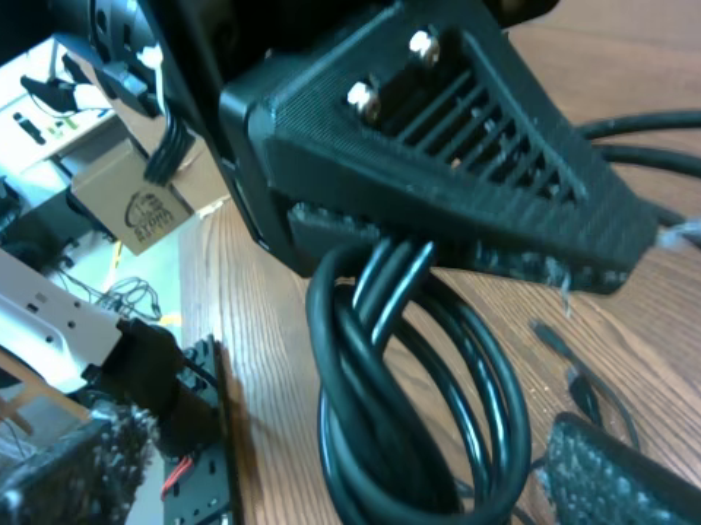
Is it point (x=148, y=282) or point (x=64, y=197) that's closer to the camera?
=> Point (x=148, y=282).
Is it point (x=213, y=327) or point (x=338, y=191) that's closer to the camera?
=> Point (x=338, y=191).
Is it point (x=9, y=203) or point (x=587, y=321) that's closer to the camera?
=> Point (x=587, y=321).
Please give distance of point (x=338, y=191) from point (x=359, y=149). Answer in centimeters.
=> 1.2 cm.
